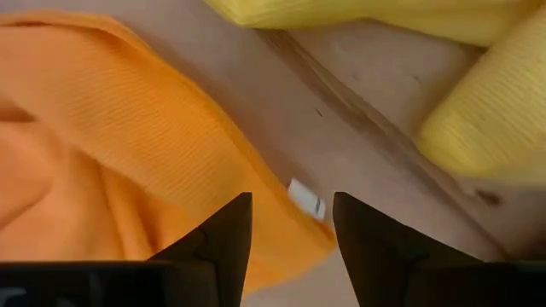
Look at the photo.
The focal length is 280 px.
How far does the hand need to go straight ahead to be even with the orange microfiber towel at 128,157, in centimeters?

Still 2.5 centimeters.

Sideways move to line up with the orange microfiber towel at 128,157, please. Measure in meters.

Roughly 0.078 meters to the left for the orange microfiber towel at 128,157.

